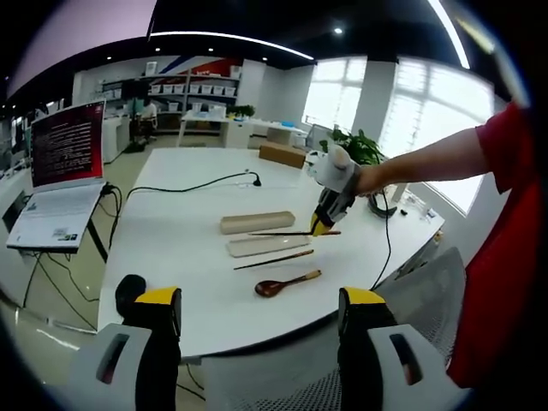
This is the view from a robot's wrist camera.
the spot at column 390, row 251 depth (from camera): 561 millimetres
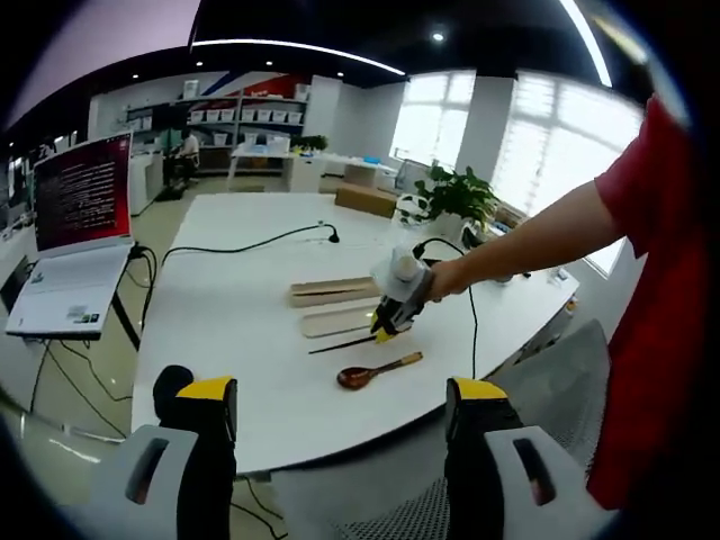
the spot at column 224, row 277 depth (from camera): 523 millimetres
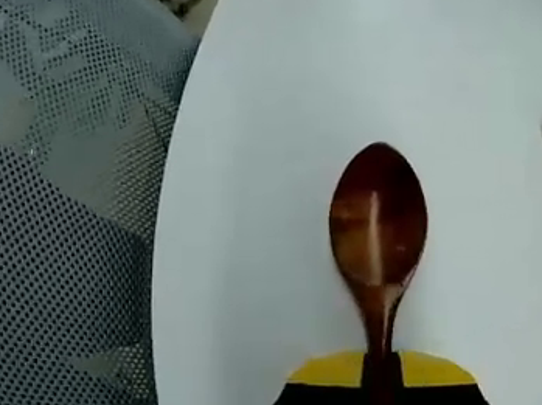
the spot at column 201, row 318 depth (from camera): 146 millimetres
